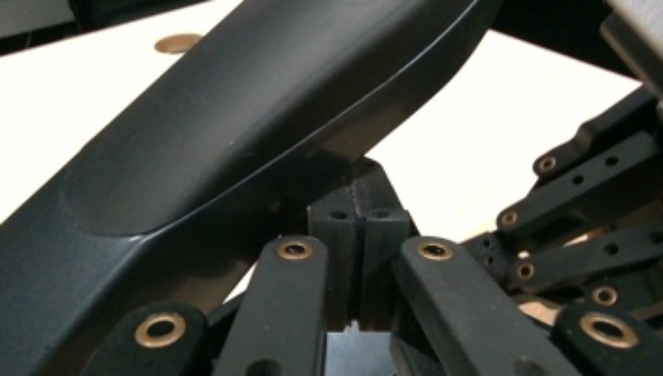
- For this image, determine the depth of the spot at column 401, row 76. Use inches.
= 3.3
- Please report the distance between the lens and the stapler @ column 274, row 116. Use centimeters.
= 7.7
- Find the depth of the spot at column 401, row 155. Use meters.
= 0.266
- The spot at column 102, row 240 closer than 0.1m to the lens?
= Yes
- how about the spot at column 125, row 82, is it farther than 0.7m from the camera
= No
